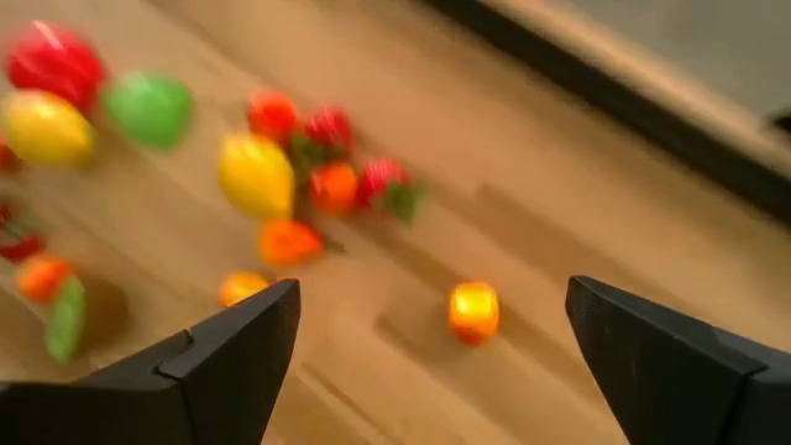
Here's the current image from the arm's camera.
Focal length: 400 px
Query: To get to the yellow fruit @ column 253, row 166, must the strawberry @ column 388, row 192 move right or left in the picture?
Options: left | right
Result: left
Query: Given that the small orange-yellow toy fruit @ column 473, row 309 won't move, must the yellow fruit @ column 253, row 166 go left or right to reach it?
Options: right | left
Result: right
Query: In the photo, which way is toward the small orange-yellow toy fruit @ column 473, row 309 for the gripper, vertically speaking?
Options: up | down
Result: down
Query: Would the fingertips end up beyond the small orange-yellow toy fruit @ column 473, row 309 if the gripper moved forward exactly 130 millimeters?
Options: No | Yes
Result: Yes
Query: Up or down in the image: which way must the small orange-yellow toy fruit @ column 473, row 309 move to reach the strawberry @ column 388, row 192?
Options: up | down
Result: up
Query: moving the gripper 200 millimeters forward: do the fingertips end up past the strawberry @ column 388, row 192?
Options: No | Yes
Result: Yes
